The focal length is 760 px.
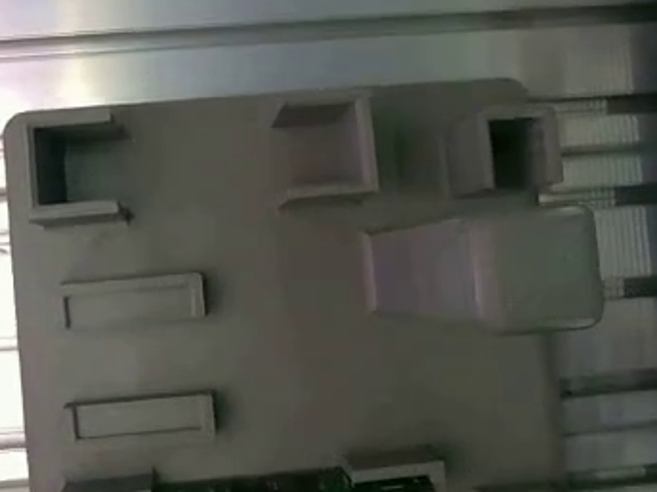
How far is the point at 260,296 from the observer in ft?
1.003

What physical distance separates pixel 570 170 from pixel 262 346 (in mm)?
152

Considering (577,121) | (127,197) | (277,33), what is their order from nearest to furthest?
(127,197) → (277,33) → (577,121)

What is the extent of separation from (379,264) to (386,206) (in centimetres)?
2.8

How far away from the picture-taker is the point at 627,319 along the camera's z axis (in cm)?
34.1

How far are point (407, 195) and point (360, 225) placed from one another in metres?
0.024

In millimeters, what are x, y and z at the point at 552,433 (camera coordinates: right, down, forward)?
(92, 78, 330)

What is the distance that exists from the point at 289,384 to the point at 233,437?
0.031 metres

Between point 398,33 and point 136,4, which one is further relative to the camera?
point 398,33

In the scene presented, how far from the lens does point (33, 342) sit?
289mm

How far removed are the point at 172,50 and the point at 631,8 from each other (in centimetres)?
20.1

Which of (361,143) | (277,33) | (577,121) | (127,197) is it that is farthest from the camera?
(577,121)

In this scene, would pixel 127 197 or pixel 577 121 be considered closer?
pixel 127 197

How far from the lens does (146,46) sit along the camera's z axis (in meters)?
0.307

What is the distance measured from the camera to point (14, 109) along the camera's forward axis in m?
0.295

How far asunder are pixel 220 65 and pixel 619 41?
174 millimetres

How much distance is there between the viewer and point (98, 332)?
0.962 ft

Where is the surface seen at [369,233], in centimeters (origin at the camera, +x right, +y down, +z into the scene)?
(1.6, -0.5, 31.2)

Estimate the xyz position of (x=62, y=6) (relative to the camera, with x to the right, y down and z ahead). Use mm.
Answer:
(-110, -100, 301)

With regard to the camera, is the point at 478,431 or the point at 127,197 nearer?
the point at 127,197

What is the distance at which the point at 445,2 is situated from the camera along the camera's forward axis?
0.331m

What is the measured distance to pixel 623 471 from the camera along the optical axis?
1.120 ft

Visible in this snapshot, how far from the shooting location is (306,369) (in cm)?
30.9
